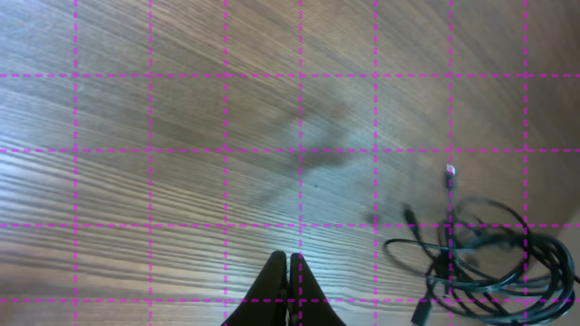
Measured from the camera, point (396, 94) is 34 cm away.
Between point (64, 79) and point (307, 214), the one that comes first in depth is point (64, 79).
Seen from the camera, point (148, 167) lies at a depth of 27 cm.
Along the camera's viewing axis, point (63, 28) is 21 cm out.
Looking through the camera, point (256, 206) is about 33 cm away.
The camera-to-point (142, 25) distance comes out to 22 cm.
